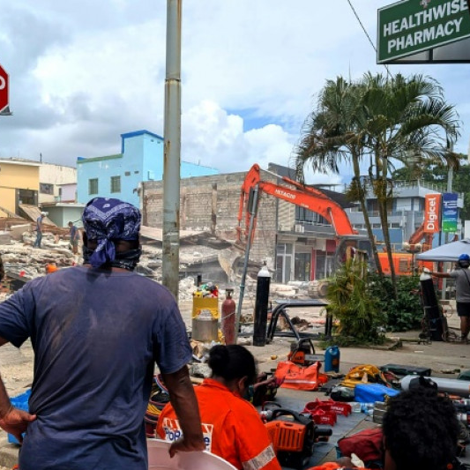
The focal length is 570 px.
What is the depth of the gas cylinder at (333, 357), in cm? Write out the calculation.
Edge pixels: (332, 345), (331, 372)
Actual span ≈ 36.1 cm
Span in pixels = √((332 - 331)² + (372 - 345)²) = 27 px
Depth = focal length · actual span / span in pixels = 570 · 36.1 / 27 = 762.1 cm
